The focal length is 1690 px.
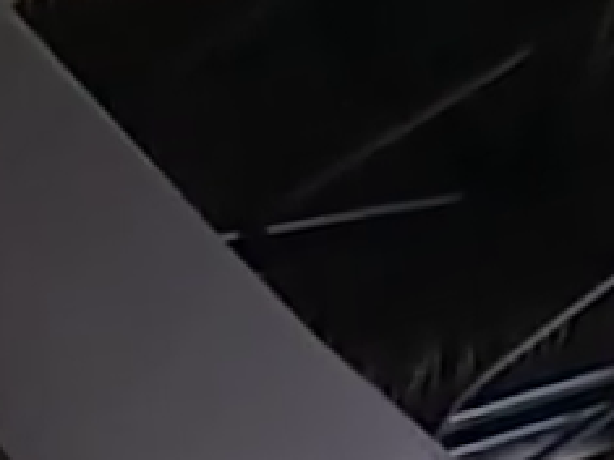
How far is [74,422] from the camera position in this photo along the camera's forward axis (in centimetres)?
68.2

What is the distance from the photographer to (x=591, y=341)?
1.056 metres

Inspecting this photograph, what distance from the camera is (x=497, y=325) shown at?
105.5cm

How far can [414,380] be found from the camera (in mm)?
973

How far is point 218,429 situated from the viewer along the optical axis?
69.4 centimetres

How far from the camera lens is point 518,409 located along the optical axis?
41.87 inches

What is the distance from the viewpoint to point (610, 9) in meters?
1.098

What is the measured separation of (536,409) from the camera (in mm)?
1068

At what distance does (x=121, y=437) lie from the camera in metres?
0.679
